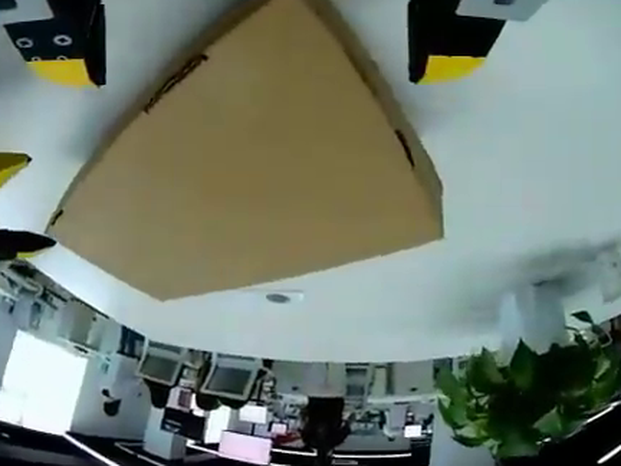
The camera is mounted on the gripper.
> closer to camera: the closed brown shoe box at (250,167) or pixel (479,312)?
closed brown shoe box at (250,167)
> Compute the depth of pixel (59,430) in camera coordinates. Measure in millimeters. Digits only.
3189
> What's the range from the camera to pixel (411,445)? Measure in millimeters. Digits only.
5237
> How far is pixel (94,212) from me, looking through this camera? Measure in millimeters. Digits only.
171
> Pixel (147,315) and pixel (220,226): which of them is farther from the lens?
pixel (147,315)
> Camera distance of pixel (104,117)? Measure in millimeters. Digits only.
206
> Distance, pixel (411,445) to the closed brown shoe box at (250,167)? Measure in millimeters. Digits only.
7327
